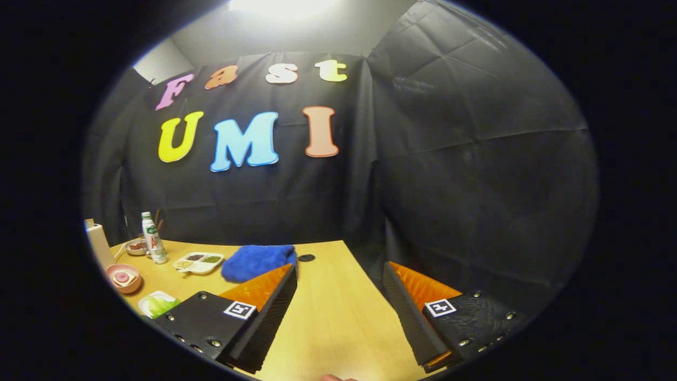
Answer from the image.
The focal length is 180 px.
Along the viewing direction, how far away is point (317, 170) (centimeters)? 72.2 centimeters
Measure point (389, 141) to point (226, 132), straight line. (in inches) 28.3 inches
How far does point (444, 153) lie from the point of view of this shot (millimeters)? 483 millimeters
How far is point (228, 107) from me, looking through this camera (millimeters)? 646 millimeters
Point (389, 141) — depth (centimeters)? 67.7 centimeters
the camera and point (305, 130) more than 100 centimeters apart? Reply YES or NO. NO
